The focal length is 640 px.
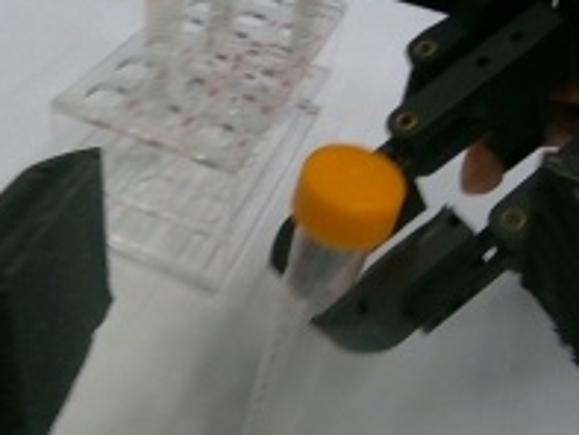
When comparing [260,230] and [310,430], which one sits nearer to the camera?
[310,430]

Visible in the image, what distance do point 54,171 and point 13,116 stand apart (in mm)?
280

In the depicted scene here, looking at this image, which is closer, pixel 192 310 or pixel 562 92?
pixel 562 92

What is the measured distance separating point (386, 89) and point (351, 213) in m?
0.314

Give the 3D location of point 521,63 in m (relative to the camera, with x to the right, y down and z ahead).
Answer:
(0.058, -0.039, 0.161)

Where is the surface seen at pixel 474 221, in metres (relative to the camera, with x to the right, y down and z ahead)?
(0.096, 0.002, 0.341)

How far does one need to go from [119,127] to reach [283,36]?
0.367 feet

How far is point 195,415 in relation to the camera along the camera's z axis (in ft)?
0.780

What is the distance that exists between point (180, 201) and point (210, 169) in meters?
0.056

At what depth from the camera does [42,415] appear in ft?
0.265

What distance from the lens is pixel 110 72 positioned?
0.262 metres

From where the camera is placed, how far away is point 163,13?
10.56 inches

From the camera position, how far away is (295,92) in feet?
0.929

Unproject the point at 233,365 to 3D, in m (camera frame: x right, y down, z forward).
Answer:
(-0.022, 0.058, 0.256)

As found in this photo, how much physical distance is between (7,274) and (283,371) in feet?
0.331

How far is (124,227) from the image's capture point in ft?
0.960

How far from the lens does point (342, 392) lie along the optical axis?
0.256 meters

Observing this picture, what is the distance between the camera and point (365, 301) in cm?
14.1

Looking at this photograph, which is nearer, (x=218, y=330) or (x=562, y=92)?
(x=562, y=92)

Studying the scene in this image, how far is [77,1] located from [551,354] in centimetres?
37.3

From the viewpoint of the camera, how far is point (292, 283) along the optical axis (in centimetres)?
14.5

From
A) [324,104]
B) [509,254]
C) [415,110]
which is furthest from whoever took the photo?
[324,104]

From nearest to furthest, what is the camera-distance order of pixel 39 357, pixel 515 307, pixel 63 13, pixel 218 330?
1. pixel 39 357
2. pixel 218 330
3. pixel 515 307
4. pixel 63 13
